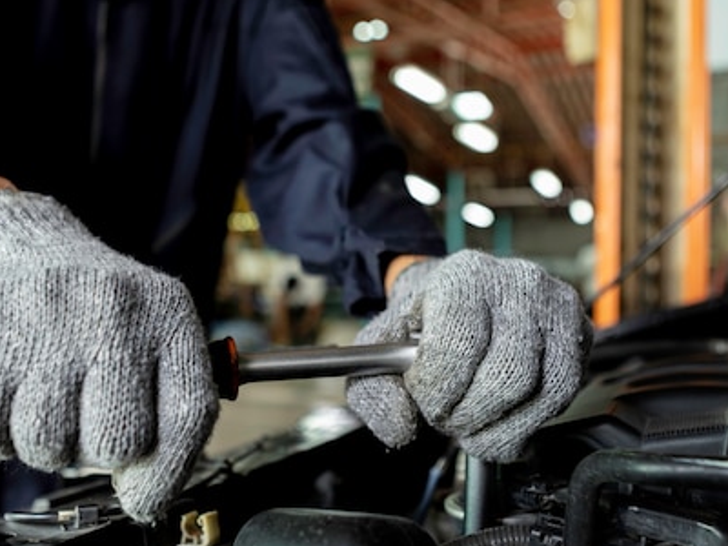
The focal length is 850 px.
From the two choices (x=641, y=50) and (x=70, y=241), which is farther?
(x=641, y=50)

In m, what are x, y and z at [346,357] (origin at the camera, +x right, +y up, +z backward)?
(-0.01, -0.07, -0.71)

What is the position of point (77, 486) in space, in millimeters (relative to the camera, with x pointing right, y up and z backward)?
(-314, -235, -911)

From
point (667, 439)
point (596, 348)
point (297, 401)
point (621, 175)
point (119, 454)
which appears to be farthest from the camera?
point (297, 401)

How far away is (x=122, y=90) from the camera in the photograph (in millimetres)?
1334

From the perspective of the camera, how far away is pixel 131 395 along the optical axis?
22.9 inches

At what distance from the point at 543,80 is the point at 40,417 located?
36.2 ft

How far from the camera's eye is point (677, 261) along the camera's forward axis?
275 centimetres

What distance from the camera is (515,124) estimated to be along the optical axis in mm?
15169

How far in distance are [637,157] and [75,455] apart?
95.4 inches

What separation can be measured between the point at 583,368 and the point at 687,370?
0.32 m

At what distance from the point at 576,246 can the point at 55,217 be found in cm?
1929

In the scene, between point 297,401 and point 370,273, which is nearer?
point 370,273

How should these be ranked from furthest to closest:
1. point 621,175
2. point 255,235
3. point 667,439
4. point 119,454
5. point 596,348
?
point 255,235, point 621,175, point 596,348, point 667,439, point 119,454

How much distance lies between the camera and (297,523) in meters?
0.57

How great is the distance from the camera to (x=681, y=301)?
8.96 ft

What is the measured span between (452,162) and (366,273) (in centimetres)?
1440

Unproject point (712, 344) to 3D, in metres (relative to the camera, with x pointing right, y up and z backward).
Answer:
(0.61, -0.13, -1.52)

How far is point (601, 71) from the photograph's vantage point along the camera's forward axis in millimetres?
2710

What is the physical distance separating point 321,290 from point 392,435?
902 centimetres

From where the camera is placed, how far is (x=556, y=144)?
13849 millimetres

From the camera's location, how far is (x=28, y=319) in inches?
22.5

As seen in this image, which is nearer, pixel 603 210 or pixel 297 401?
pixel 603 210
